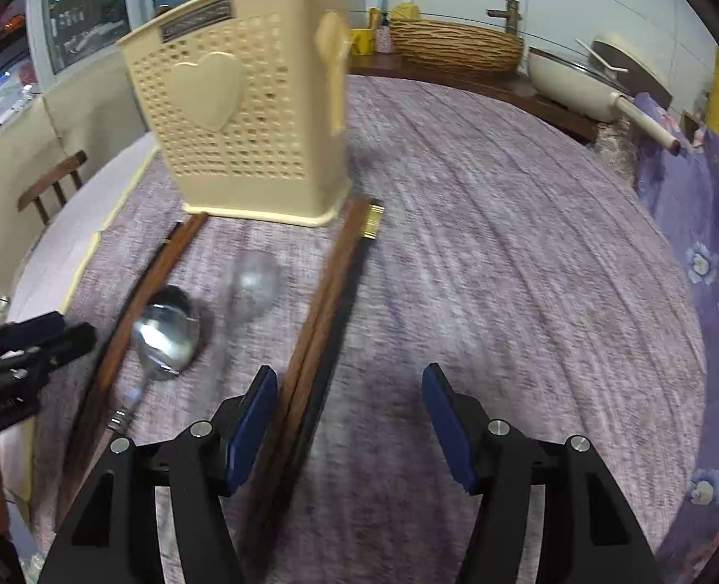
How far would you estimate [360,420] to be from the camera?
0.11 metres

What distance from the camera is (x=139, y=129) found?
68.3cm

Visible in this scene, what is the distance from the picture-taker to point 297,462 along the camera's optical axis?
103mm

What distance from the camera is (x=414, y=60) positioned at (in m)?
0.58

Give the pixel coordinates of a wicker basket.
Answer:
(455, 44)

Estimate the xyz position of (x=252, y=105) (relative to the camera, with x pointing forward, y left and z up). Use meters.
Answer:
(0.126, 0.055, 0.098)

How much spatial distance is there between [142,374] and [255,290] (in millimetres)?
79

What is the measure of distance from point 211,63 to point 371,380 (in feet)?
0.58

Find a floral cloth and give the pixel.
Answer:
(697, 251)

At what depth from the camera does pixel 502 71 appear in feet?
1.77

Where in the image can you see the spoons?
(168,333)

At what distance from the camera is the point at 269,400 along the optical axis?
10.4 cm

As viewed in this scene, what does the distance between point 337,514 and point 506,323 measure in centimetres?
12.0

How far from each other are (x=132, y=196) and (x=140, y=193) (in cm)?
1.2

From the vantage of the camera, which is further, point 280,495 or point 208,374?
point 208,374

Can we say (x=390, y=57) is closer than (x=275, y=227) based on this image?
No

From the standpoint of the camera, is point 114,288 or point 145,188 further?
point 145,188

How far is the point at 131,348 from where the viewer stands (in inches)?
5.18

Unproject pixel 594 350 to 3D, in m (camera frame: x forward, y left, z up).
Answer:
(0.127, -0.133, -0.033)

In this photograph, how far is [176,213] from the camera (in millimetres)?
206

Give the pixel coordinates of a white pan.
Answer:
(586, 85)
